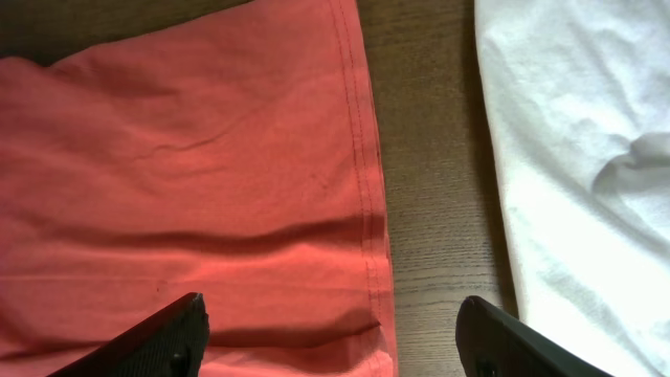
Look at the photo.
What's the sideways correction so the jaws line up with the red fabric at (192, 182)?
left by 3.8 inches

Please estimate how far the red fabric at (192, 182) lies ahead of the gripper tips along its pointing axis.
around 5.6 inches

